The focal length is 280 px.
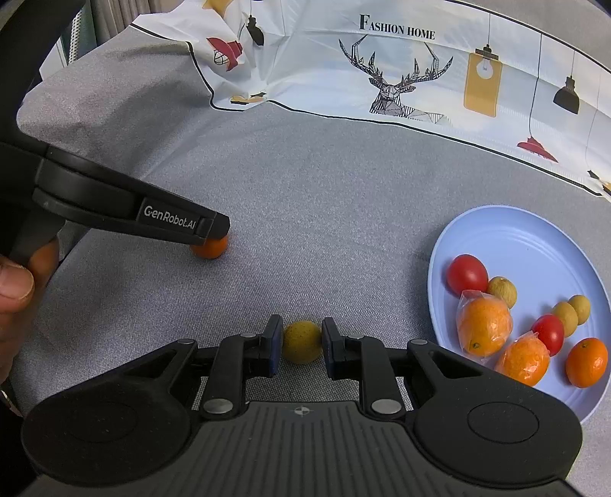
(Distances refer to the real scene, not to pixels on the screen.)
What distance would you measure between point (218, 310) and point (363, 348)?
0.457 ft

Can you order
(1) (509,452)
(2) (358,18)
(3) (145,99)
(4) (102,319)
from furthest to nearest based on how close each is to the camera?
(2) (358,18)
(3) (145,99)
(4) (102,319)
(1) (509,452)

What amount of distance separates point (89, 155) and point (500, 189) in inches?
18.10

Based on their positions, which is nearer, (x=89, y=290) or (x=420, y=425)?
(x=420, y=425)

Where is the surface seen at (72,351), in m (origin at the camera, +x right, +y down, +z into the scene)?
(-0.202, 0.083, 0.179)

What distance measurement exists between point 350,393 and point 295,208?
0.547ft

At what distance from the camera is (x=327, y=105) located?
38.3 cm

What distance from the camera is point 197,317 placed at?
0.199m

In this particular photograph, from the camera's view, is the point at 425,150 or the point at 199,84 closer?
the point at 425,150

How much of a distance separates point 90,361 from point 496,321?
300 mm

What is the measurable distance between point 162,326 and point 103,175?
0.490 feet

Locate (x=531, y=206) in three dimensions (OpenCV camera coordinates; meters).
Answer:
(0.261, -0.057, 0.245)

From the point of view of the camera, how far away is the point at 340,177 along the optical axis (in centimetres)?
28.5

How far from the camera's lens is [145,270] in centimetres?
22.8

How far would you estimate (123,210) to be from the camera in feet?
0.294

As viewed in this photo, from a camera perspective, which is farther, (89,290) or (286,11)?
(286,11)

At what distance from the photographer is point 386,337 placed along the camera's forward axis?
18.3 cm

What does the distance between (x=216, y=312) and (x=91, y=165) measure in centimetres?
14.8

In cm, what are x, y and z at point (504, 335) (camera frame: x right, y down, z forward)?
(12.7, 5.0, 14.2)

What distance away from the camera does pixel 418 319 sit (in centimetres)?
18.9

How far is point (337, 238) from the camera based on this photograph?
238 mm

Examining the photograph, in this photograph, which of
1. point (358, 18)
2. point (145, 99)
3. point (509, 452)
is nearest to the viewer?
point (509, 452)

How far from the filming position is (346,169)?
0.291 metres
